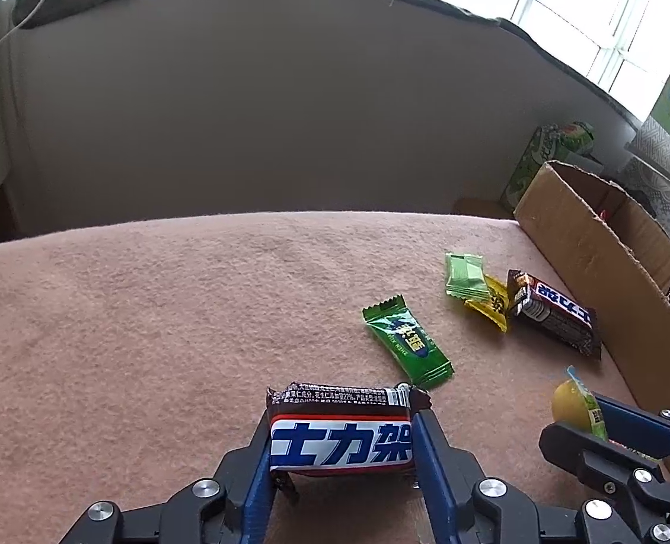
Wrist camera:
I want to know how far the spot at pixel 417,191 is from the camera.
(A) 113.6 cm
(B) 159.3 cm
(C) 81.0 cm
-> (C)
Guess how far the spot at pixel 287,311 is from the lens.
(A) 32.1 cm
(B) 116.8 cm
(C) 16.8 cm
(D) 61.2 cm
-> (C)
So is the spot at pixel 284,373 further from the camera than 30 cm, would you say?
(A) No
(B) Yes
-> (A)
